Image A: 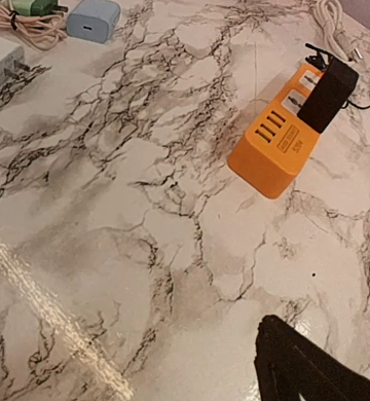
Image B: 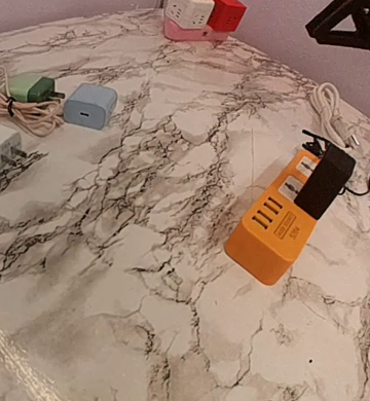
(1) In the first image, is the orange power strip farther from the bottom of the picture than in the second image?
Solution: yes
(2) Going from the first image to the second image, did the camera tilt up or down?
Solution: up
